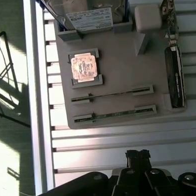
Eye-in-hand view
**Question:** farther from camera: the copper-topped processor chip at (85, 66) or the upright dark expansion card at (175, 76)? Tell me briefly.
**Answer:** the copper-topped processor chip

**Question:** Check whether the copper-topped processor chip at (85, 66) measures more than 20mm from side to side. (yes/no)
**Answer:** yes

**Question:** Give an estimate of the distance between the copper-topped processor chip at (85, 66) and the grey holder at (122, 64). Tell me briefly.
**Answer:** ~66mm

